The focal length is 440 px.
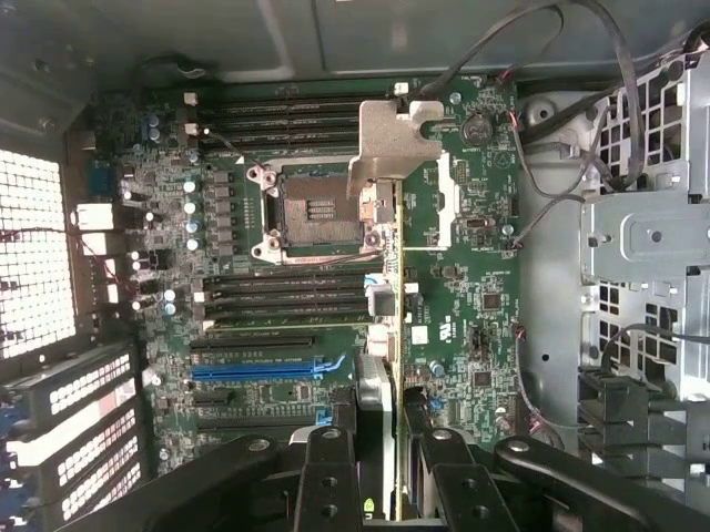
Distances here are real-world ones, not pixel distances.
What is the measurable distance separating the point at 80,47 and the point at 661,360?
38.3cm

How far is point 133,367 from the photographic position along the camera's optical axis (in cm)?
31.8

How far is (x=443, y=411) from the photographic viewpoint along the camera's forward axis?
1.069 ft

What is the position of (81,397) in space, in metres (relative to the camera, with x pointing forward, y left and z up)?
(0.256, 0.162, -0.075)

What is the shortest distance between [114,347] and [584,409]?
0.315 meters

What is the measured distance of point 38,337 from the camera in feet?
0.826

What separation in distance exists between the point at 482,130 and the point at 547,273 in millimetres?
119

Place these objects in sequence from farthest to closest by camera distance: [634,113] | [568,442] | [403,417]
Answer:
[568,442], [634,113], [403,417]

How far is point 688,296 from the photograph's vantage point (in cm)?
24.1

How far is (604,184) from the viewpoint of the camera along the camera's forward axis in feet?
0.940

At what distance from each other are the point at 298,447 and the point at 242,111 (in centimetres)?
26.3

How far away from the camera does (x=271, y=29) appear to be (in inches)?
9.30

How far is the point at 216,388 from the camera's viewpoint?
32.6 cm

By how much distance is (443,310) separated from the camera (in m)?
0.321

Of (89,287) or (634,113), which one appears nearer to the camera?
(634,113)

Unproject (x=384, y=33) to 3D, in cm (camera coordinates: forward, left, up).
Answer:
(24.5, -1.7, 13.5)

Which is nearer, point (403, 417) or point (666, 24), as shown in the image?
point (403, 417)
